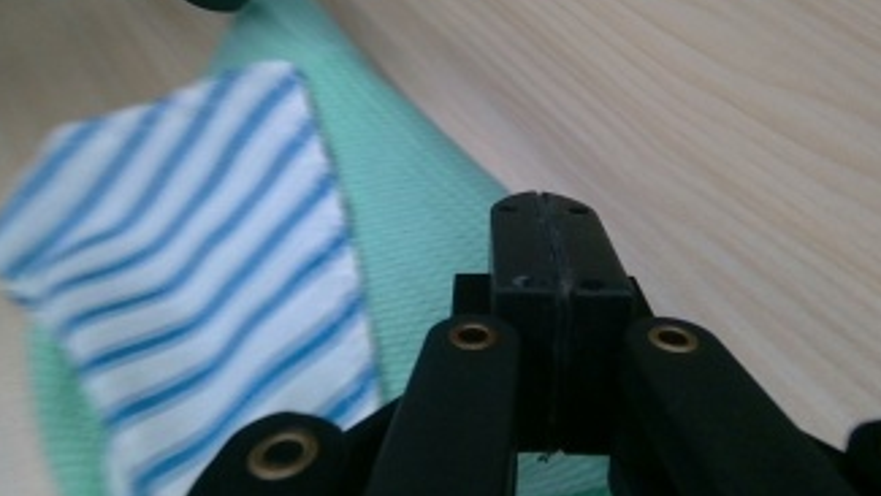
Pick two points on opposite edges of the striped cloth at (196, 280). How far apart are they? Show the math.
Real size ≈ 8.3 cm
Opposite edges: (67, 348), (341, 205)
Apparent size = √((341 - 67)² + (348 - 205)²) = 309 px
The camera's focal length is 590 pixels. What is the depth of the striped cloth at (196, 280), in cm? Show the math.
Distance from the camera = focal length × real size / apparent size = 590 × 8.3 / 309 = 15.8 cm
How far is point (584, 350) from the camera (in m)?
0.071
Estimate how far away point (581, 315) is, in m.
0.070
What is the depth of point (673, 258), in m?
0.168
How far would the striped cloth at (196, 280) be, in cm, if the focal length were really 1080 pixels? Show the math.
Distance from the camera = focal length × real size / apparent size = 1080 × 8.3 / 309 = 29.0 cm
